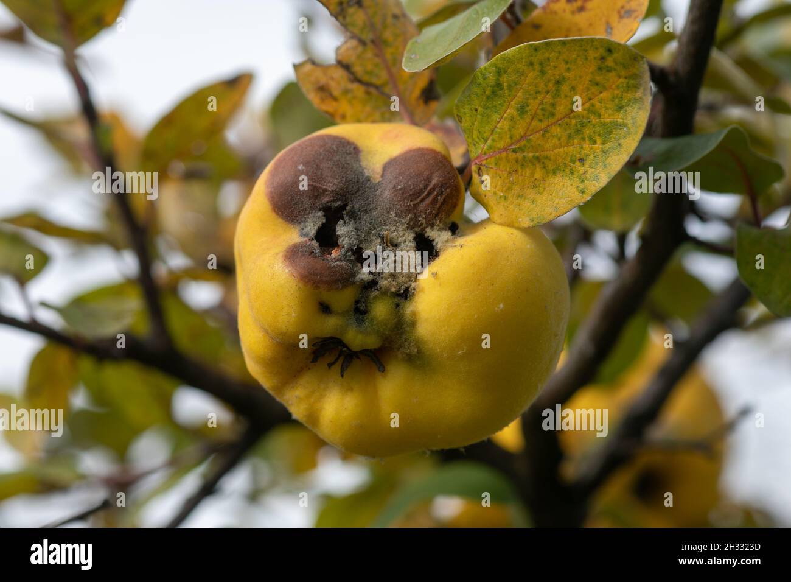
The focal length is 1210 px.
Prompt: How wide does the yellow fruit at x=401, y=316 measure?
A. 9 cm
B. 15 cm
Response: A

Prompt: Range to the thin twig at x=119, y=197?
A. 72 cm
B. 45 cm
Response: B

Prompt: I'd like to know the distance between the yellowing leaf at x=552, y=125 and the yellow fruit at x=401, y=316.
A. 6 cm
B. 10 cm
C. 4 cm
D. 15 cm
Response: A

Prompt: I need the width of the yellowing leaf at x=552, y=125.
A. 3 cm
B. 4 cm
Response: B

